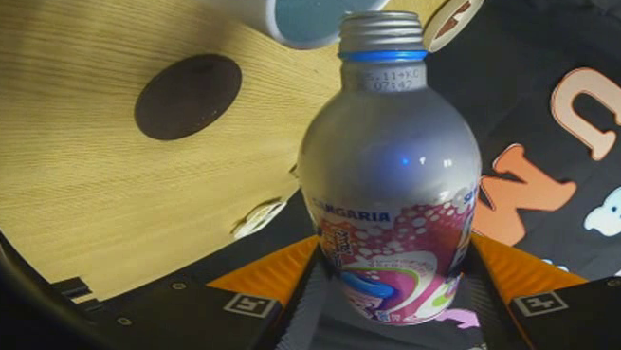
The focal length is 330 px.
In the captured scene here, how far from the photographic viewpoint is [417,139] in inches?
3.30

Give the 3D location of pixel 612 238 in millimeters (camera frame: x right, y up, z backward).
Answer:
(917, -338, -664)

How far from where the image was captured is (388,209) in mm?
90

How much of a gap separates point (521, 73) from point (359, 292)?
3.096 feet

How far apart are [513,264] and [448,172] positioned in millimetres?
59

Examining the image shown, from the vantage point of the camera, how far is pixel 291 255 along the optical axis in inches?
5.14

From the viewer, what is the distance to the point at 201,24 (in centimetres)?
22.8

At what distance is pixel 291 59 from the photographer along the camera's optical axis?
1.313 ft

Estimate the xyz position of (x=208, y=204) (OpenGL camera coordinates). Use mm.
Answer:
(-213, -84, -630)

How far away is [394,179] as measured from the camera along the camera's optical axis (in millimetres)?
85

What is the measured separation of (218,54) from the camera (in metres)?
0.287

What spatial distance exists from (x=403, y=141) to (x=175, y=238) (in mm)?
658

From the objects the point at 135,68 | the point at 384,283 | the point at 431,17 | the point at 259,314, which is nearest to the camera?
the point at 259,314

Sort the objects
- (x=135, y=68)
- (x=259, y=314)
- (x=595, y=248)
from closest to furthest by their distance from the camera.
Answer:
(x=259, y=314)
(x=135, y=68)
(x=595, y=248)

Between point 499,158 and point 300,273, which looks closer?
point 300,273

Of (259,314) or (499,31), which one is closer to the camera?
(259,314)

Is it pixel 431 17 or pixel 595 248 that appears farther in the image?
pixel 595 248

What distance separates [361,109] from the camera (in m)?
0.090

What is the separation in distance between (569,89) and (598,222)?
558mm

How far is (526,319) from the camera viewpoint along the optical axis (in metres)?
0.060

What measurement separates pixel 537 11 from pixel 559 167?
68.5cm

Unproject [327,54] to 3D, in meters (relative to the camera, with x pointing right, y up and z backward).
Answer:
(0.018, 0.236, -0.459)

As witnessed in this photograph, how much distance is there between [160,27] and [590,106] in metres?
1.047
